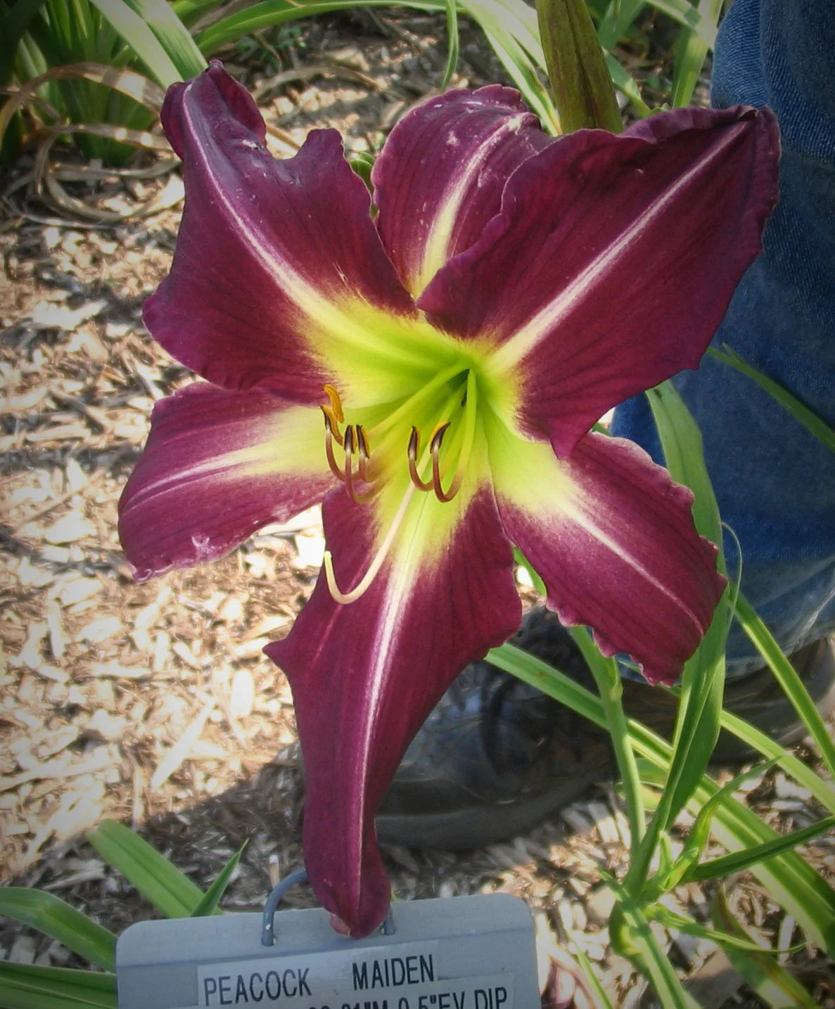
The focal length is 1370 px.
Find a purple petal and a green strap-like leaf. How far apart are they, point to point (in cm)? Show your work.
Purple petal: pixel (383, 682), depth ≈ 32.1 cm
Green strap-like leaf: pixel (716, 637), depth ≈ 39.0 cm
Gap across the image ≈ 9.3 cm
Depth gap = 39.0 − 32.1 = 6.9 cm
Total distance = √(gap across the image² + depth gap²) = √(9.3² + 6.9²) = 11.6 cm
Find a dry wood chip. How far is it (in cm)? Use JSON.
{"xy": [182, 747], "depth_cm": 62.0}
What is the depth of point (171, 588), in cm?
66.8
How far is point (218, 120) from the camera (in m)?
0.316
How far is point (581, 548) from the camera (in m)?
0.315
